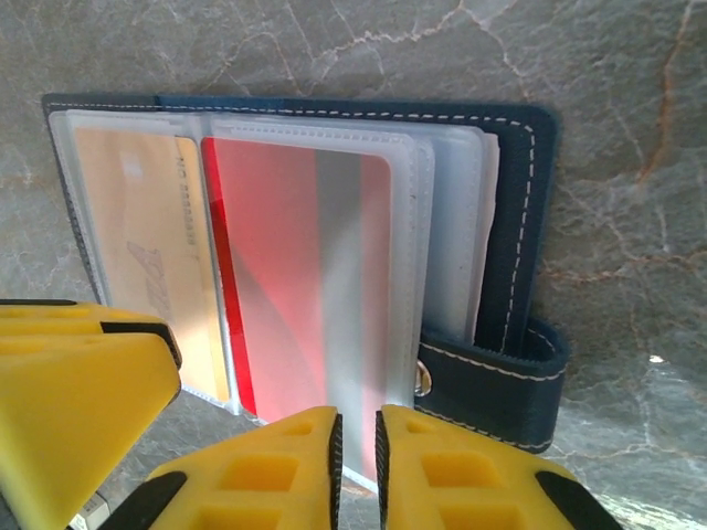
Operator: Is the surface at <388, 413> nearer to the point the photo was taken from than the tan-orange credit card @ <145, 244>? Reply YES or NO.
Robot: YES
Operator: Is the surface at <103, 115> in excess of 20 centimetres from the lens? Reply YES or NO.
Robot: NO
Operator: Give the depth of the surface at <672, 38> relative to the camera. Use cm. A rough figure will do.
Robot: around 6 centimetres
